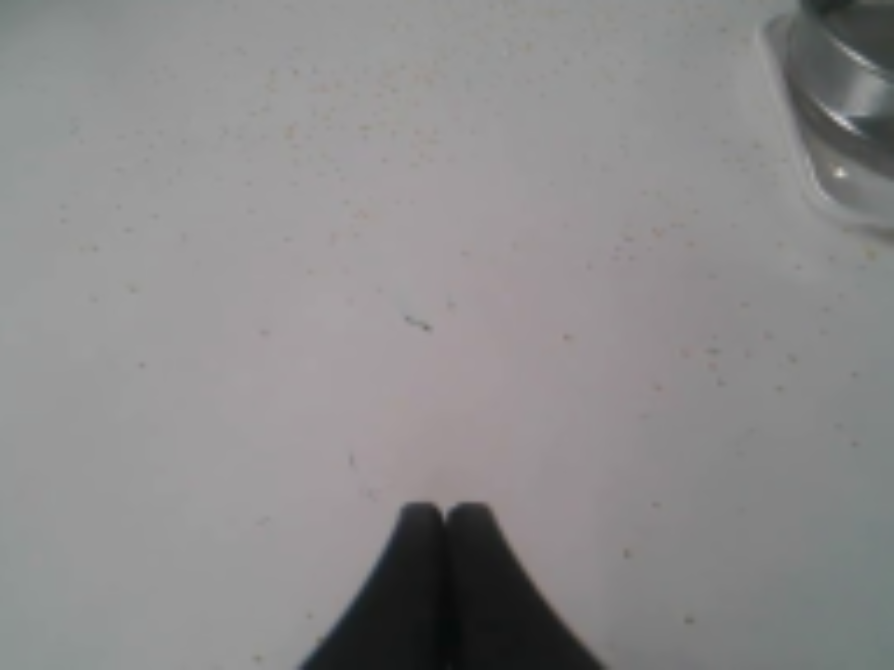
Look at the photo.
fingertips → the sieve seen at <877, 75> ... 12.5 in
